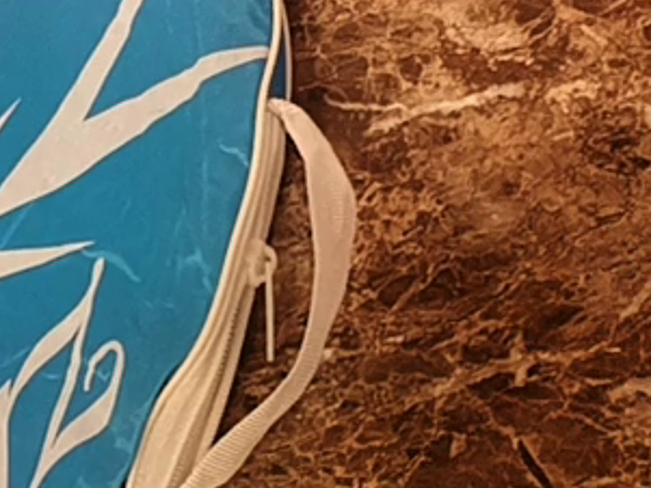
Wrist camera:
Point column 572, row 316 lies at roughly 18.5 cm from the camera.
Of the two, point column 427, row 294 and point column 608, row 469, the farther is point column 427, row 294.
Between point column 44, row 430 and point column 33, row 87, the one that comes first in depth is point column 44, row 430.
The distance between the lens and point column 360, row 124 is 22.1 cm.
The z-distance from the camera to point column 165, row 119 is 22.4 cm.
